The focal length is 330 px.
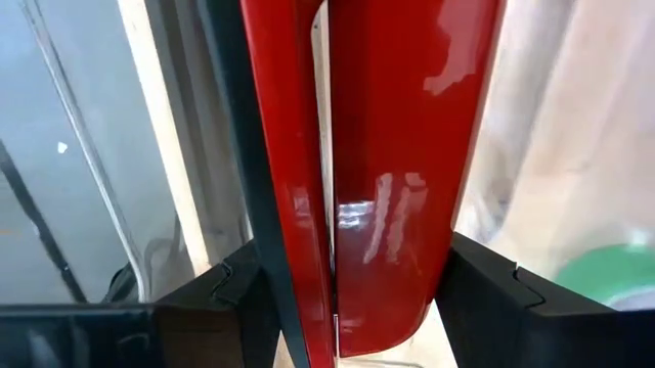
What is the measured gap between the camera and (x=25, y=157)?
1316mm

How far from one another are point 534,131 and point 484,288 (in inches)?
4.56

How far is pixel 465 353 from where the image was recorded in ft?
0.268

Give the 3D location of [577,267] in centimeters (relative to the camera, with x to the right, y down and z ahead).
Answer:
(14.3, 4.7, 18.9)

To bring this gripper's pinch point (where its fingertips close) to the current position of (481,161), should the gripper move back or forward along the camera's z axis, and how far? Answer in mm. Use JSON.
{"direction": "forward", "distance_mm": 57}

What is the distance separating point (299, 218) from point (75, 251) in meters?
1.932

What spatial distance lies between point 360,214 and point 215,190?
0.466 feet

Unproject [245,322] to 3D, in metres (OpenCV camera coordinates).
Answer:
(-0.016, 0.026, 0.063)

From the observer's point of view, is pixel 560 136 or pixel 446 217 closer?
pixel 446 217

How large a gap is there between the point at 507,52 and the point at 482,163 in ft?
0.173

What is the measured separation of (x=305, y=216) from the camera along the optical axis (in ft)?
0.199

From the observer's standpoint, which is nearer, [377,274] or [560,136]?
[377,274]

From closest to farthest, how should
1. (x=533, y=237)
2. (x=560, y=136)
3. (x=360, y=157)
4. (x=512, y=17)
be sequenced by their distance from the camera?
(x=360, y=157) → (x=512, y=17) → (x=560, y=136) → (x=533, y=237)

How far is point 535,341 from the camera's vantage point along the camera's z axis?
0.058 metres

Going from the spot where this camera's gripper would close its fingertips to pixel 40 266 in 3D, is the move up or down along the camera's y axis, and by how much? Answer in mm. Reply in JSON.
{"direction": "down", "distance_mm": 381}

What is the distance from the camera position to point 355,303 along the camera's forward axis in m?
0.080

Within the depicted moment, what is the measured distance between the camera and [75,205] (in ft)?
4.596

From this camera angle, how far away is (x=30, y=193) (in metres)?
1.409

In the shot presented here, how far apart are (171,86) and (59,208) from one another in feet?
5.510

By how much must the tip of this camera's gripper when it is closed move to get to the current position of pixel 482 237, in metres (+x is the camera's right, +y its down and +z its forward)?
(0.078, 0.010, 0.080)

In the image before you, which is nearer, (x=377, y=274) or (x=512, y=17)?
(x=377, y=274)

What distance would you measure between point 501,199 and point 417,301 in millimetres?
121

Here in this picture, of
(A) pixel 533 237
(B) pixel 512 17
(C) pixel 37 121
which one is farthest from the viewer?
(C) pixel 37 121

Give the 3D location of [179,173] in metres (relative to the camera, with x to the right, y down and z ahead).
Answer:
(-0.083, -0.007, 0.182)

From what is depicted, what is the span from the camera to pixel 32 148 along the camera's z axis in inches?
50.69

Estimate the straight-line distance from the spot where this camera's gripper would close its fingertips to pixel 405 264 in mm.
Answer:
36

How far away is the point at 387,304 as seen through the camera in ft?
0.265
